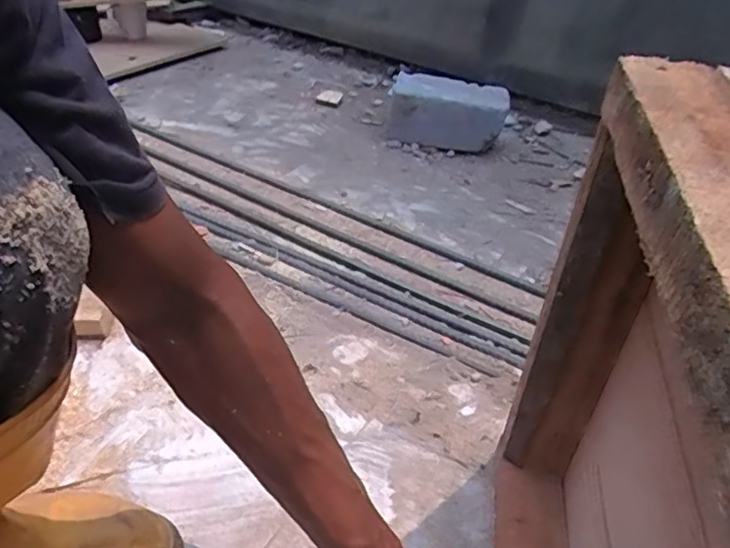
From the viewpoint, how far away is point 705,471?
0.987 feet

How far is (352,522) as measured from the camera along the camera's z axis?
397mm

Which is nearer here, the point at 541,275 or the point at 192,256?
the point at 192,256

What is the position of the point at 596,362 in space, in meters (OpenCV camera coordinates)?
(0.183, 0.071, 0.472)

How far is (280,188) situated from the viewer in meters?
1.007

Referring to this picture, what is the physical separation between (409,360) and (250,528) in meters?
0.267

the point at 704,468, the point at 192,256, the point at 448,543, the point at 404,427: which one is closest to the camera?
the point at 704,468

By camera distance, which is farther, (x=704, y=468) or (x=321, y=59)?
(x=321, y=59)

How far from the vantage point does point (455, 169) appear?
1.136m

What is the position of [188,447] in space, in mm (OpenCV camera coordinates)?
(-180, 177, 609)

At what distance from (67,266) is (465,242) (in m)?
0.744

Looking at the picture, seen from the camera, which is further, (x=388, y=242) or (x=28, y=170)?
(x=388, y=242)

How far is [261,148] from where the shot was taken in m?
1.137

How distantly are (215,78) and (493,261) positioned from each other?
2.891ft

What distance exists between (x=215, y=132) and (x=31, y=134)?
0.982 m

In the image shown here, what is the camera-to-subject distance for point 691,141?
0.881ft

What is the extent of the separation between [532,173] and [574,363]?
2.424 ft

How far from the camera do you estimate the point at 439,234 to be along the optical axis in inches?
37.16

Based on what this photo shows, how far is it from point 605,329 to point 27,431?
0.385m

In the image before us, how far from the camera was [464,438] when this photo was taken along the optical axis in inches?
24.96

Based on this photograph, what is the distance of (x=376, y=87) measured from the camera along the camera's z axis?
1.435 metres

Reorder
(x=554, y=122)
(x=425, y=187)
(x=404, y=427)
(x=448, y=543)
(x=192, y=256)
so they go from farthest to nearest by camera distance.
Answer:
(x=554, y=122) > (x=425, y=187) > (x=404, y=427) > (x=448, y=543) > (x=192, y=256)

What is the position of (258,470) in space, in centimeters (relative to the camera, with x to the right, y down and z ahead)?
(-7.1, 13.0, 39.5)
